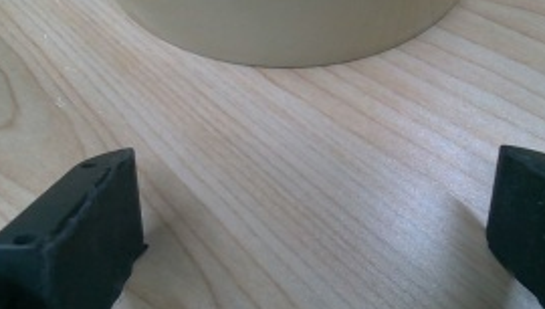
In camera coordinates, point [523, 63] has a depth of 12 cm.
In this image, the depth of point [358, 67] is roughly 12 cm.
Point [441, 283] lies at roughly 10 cm from the camera.
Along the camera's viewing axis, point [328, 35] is 11 cm out.
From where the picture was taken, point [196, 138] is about 11 cm away.
